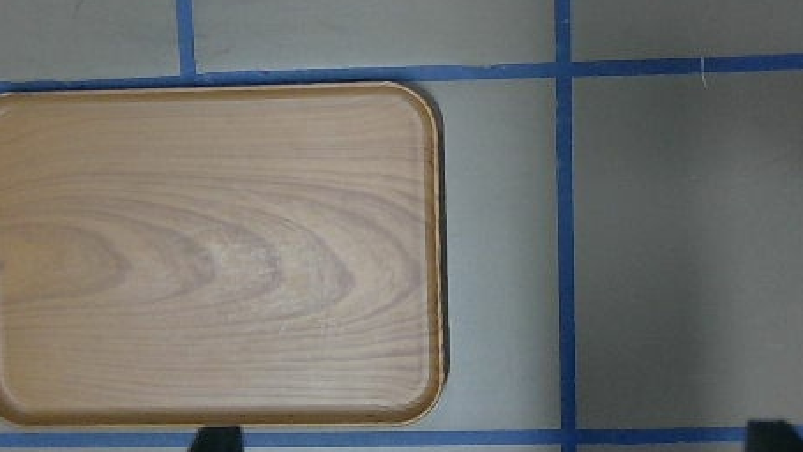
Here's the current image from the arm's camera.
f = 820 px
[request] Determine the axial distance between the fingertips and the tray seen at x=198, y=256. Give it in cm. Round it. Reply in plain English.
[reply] Ignoring sideways offset, the tray seen at x=198, y=256 is ahead of the fingertips along the tool axis by 38 cm.
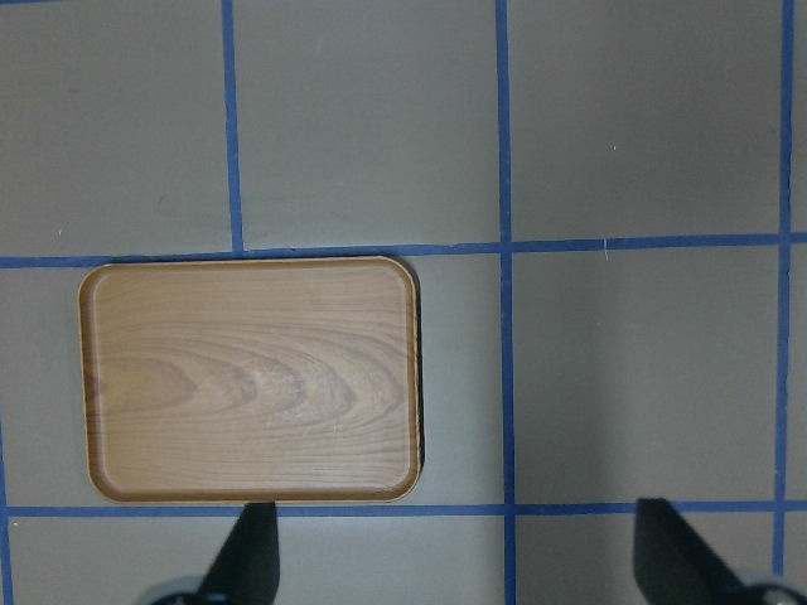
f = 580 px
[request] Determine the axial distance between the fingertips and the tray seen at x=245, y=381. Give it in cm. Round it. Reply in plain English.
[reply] Ignoring sideways offset, the tray seen at x=245, y=381 is ahead of the fingertips along the tool axis by 37 cm.
